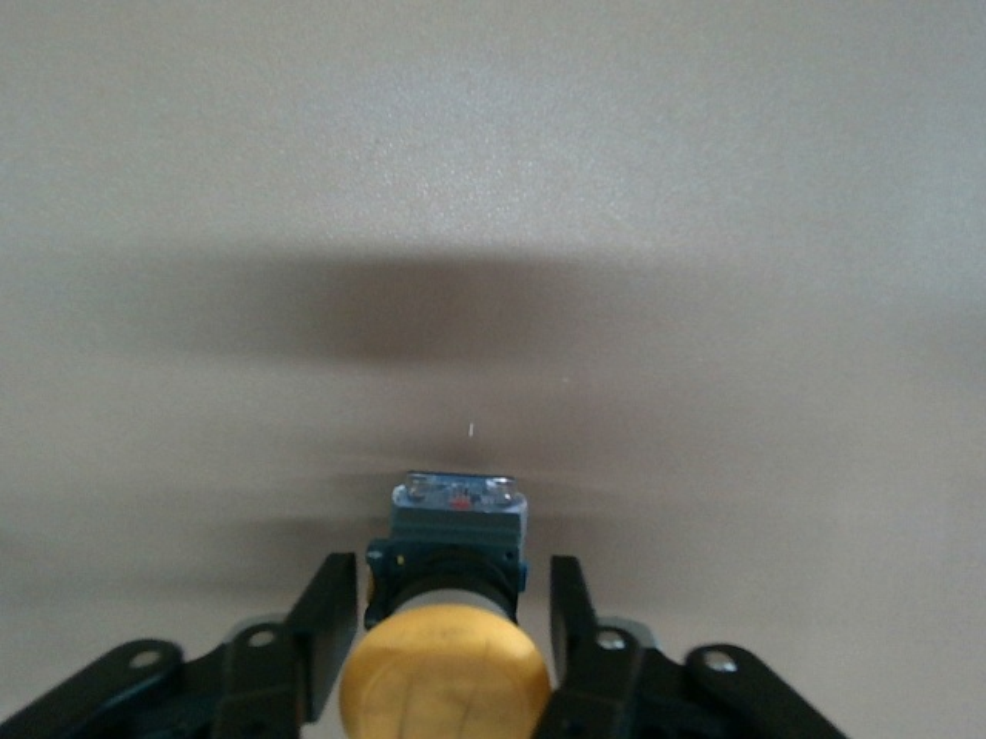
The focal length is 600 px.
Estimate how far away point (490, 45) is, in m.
0.154
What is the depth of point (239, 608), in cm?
18.3
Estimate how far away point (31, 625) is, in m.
0.181
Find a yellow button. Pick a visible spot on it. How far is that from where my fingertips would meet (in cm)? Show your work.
Where the fingertips would meet: pixel (457, 588), depth ≈ 16.4 cm
Yellow button: pixel (439, 670), depth ≈ 10.6 cm
Forward = object depth − fingertip depth = 10.6 − 16.4 = -5.8 cm
Right of the fingertips ≈ 0.1 cm
Down from the fingertips ≈ -0.6 cm
Distance = √(forward² + right² + down²) = √((-5.8)² + 0.1² + (-0.6)²) = 5.8 cm
